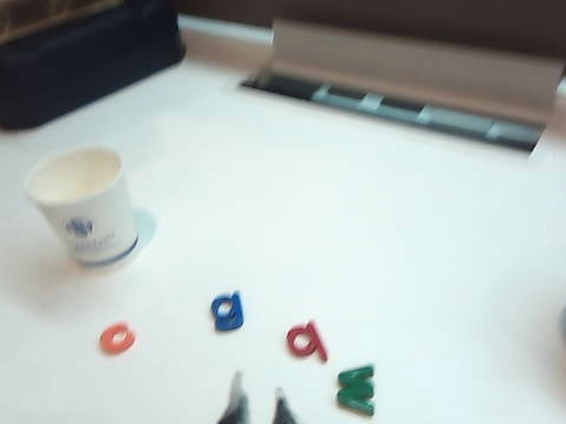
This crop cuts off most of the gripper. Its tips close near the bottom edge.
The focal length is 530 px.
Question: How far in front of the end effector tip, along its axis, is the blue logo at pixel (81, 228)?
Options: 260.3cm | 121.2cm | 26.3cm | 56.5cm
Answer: 26.3cm

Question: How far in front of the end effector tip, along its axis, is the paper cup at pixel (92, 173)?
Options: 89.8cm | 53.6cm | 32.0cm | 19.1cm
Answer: 32.0cm

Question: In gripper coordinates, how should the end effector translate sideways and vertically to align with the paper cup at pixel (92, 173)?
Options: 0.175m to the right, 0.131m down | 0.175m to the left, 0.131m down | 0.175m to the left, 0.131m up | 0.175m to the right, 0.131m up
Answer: 0.175m to the left, 0.131m down

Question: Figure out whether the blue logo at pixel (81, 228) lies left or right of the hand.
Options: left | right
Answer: left

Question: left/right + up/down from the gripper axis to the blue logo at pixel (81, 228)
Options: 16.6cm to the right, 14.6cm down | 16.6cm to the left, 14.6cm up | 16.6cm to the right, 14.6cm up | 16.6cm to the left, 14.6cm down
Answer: 16.6cm to the left, 14.6cm down

